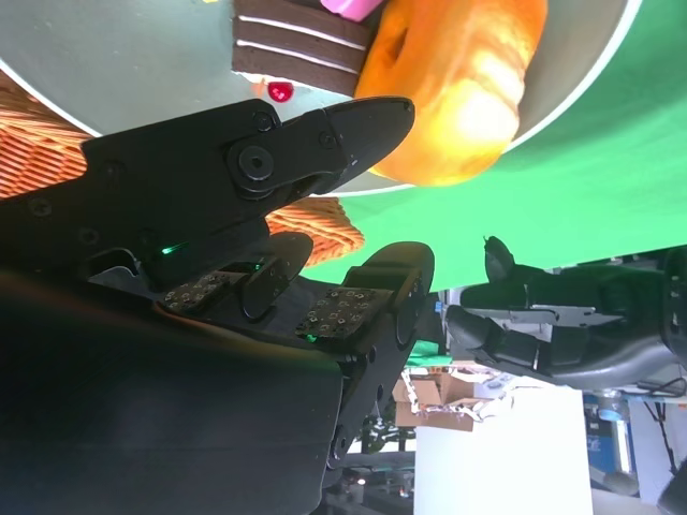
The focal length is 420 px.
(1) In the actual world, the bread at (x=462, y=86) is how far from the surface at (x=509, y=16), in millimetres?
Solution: about 30 millimetres
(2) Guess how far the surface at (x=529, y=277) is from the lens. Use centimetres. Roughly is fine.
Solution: about 28 centimetres
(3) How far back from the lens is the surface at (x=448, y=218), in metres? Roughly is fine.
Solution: about 0.48 metres
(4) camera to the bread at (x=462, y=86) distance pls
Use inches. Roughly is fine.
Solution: about 6 inches
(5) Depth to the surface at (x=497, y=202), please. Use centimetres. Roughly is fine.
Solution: about 44 centimetres
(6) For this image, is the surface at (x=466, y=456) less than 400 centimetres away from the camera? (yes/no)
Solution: yes
